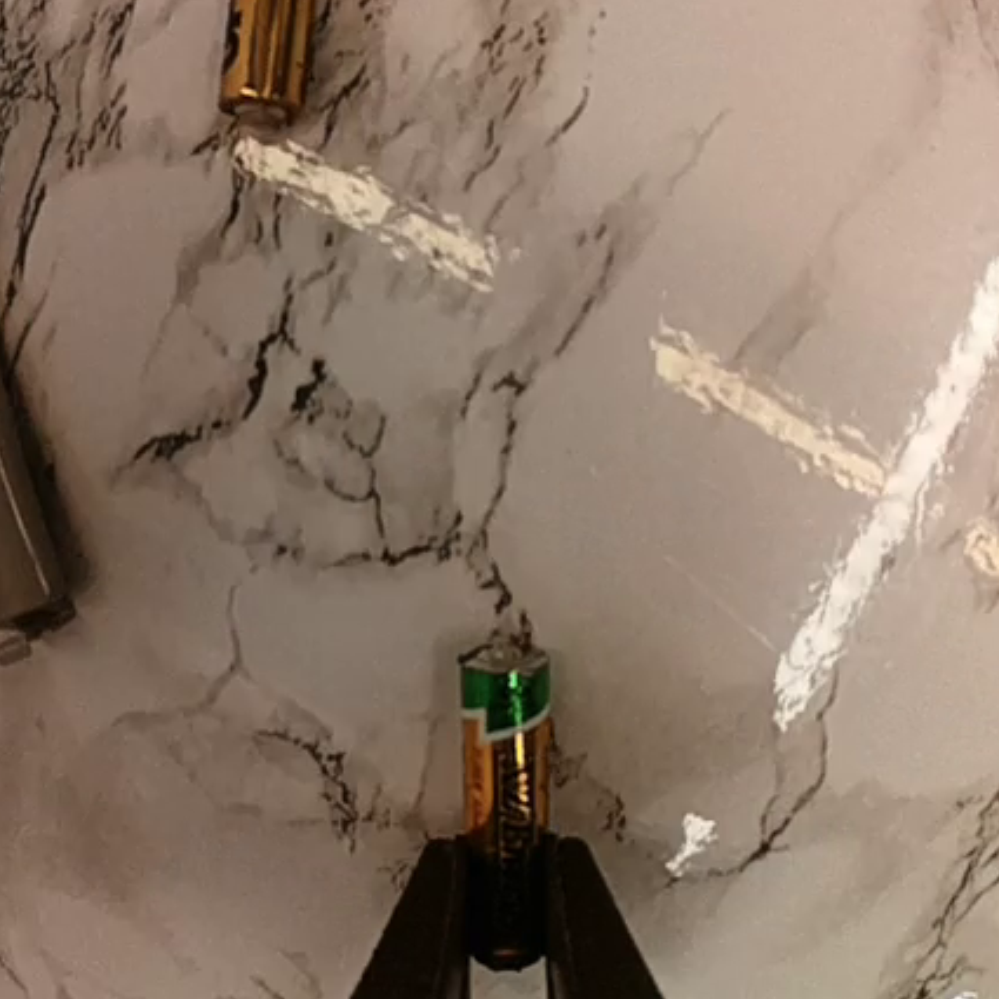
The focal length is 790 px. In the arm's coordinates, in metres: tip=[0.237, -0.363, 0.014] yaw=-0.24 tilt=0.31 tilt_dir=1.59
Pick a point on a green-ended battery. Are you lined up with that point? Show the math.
Green-ended battery: pixel (508, 680)
Going straight down, the gripper lands at: (506, 873)
Gap right in the image ≈ 0.001 m
Gap up in the image ≈ 0.030 m
Image right, in the arm's axes = (cos(yaw), sin(yaw)) = (cos(-0.24), sin(-0.24)) = (0.971, -0.238)
Image up, in the arm's axes = (-sin(yaw), cos(yaw)) = (0.238, 0.971)
Move = gap right · image right + gap up · image up = 0.001 · (0.971, -0.238) + 0.030 · (0.238, 0.971) = (0.008, 0.029) m
New position = tip + move = (0.237, -0.363) + (0.008, 0.029) = (0.245, -0.334) m
Distance to move = √(0.008² + 0.029²) = 0.030 m
Lined up (within 0.02 m)? 0.030 ≥ 0.02, so no
